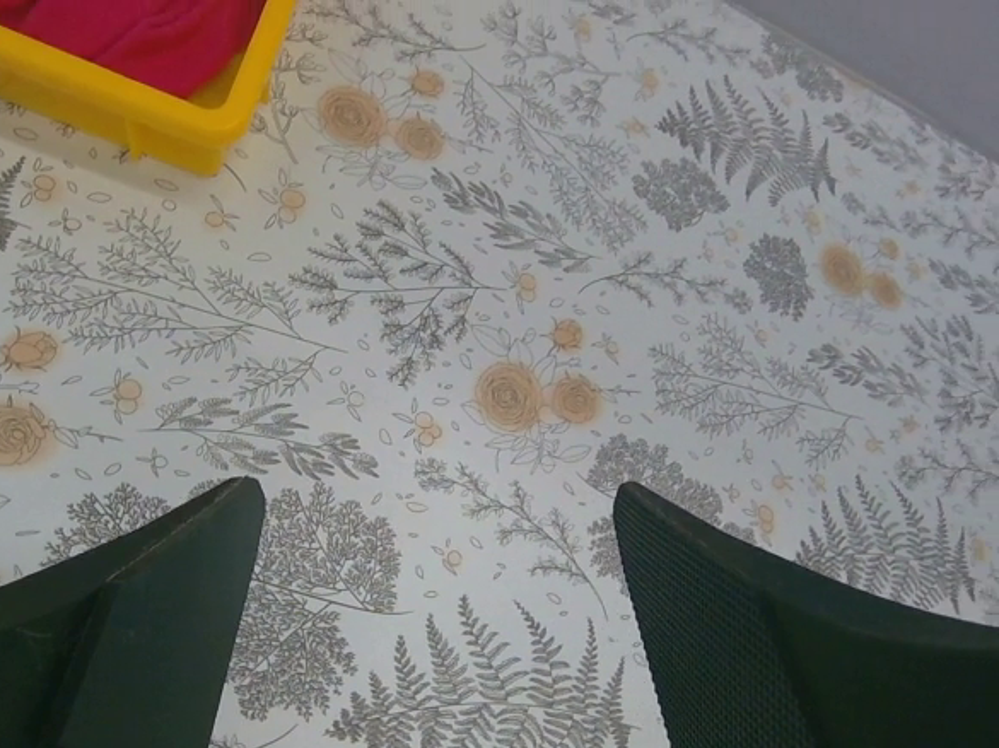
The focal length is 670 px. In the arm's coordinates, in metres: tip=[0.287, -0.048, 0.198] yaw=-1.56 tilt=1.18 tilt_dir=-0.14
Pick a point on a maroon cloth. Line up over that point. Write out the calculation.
Maroon cloth: pixel (166, 43)
Where the gripper would land: (306, 552)
Offset right in the picture ≈ -0.086 m
Offset up in the picture ≈ 0.235 m
Picture right, in the arm's axes = (cos(yaw), sin(yaw)) = (cos(-1.56), sin(-1.56)) = (0.011, -1.000)
Picture up, in the arm's axes = (-sin(yaw), cos(yaw)) = (1.000, 0.011)
Move = offset right * picture right + offset up * picture up = -0.086 * (0.011, -1.000) + 0.235 * (1.000, 0.011) = (0.234, 0.089) m
Goal = tip + move = (0.287, -0.048) + (0.234, 0.089) = (0.521, 0.041) m
Length of the move = sqrt(0.234^2 + 0.089^2) = 0.250 m
Lined up before moving (within 0.02 m)? 0.250 >= 0.02, so no
